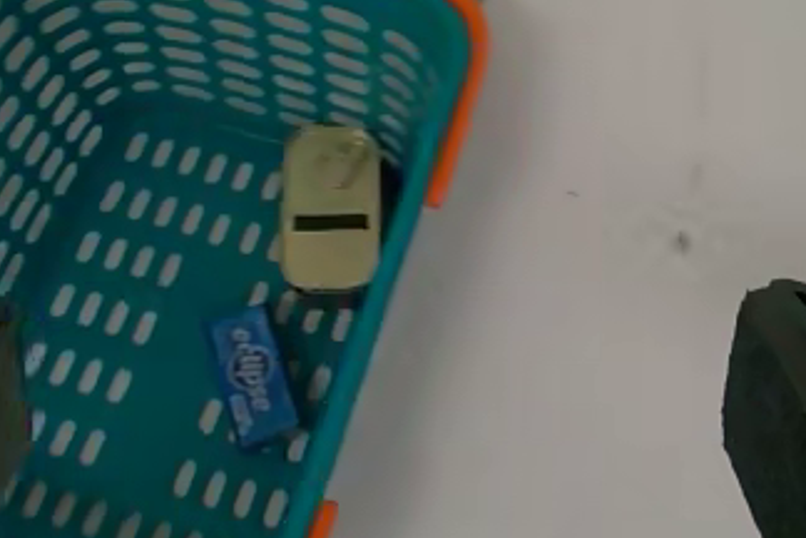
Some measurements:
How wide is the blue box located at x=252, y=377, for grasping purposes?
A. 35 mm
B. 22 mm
A
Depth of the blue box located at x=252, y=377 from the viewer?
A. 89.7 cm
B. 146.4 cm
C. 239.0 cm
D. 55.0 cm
D
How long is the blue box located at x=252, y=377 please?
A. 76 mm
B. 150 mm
A
